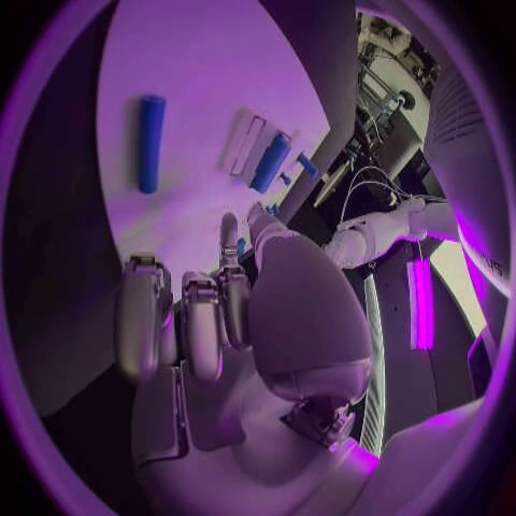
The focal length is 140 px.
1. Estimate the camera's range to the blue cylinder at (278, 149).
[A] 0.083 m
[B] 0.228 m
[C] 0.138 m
C
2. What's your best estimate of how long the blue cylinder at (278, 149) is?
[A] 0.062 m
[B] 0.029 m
A
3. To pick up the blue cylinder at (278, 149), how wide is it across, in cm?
2.2 cm
